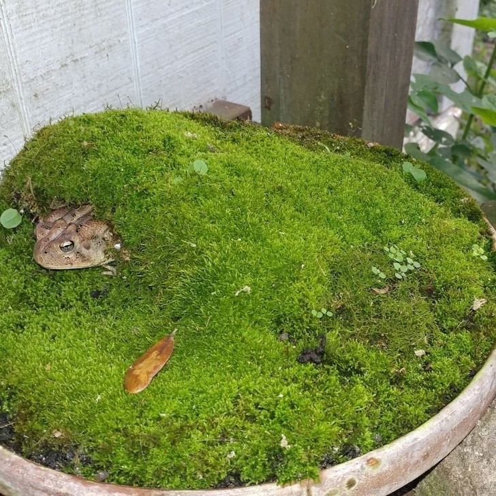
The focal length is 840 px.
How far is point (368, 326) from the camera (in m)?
0.41
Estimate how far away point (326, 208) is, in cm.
46.3
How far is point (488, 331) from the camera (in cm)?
41.6
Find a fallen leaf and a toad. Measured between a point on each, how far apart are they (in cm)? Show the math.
Fallen leaf: pixel (148, 364), depth ≈ 40.0 cm
Toad: pixel (73, 240), depth ≈ 44.0 cm
Offset in the image plane ≈ 7.4 cm
Depth offset = 44.0 - 40.0 = 4.0 cm
Distance = sqrt(offset in the image plane^2 + depth offset^2) = sqrt(7.4^2 + 4.0^2) = 8.4 cm
